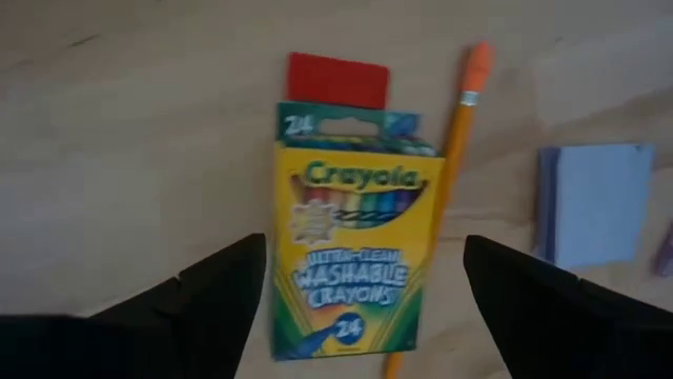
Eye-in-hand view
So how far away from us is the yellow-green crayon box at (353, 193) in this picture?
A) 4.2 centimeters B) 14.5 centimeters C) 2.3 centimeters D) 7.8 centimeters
B) 14.5 centimeters
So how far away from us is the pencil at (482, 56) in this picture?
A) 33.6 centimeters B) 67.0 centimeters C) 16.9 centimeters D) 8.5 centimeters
C) 16.9 centimeters
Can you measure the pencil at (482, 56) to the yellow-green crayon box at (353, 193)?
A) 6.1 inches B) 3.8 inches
B) 3.8 inches
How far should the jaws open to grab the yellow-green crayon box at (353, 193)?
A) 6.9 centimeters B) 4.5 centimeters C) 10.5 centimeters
A) 6.9 centimeters
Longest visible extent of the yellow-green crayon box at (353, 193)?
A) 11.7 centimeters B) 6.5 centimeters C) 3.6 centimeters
A) 11.7 centimeters
